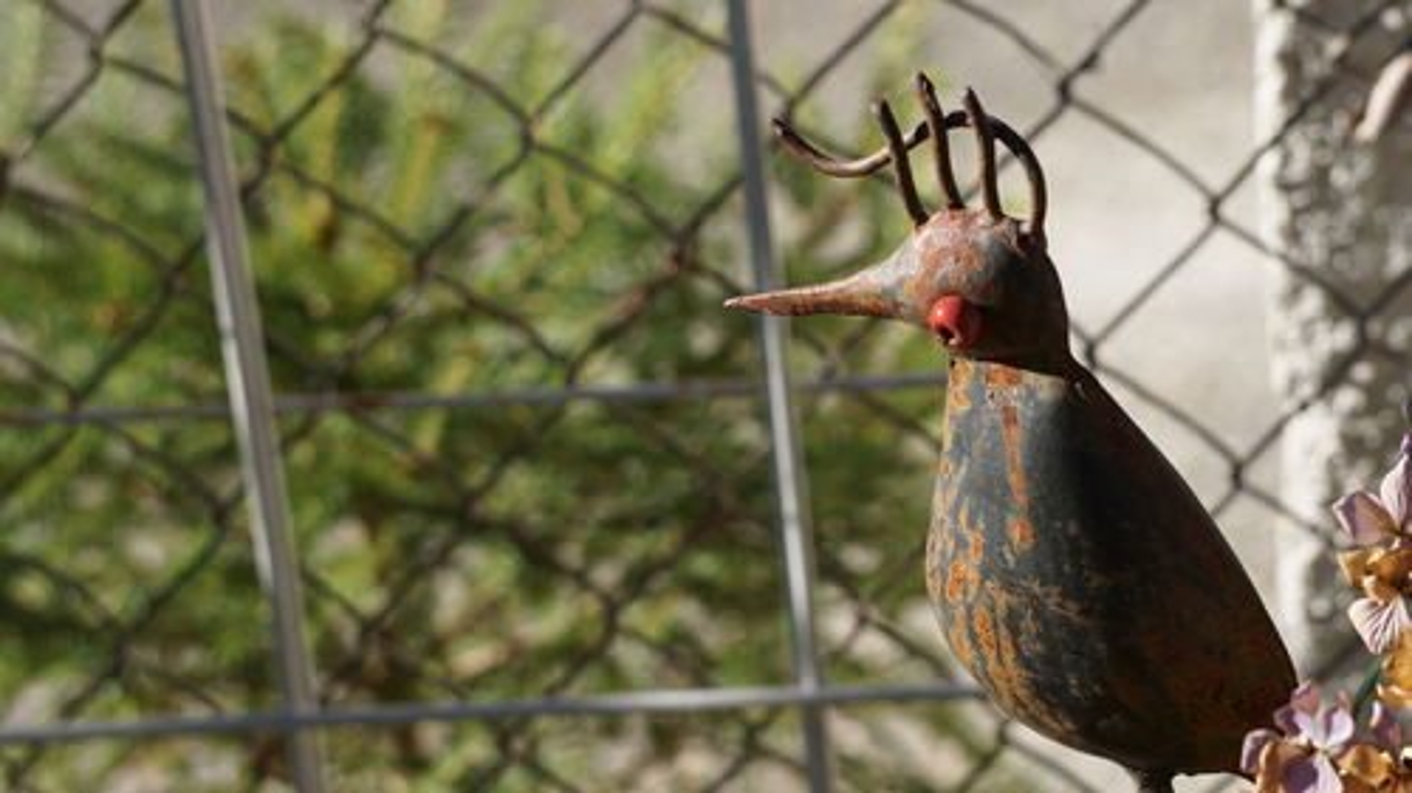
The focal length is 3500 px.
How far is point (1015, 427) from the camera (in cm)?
123.8
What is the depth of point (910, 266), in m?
1.24
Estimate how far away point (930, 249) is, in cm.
123.3
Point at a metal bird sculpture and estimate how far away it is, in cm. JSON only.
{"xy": [1054, 486], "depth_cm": 123.4}
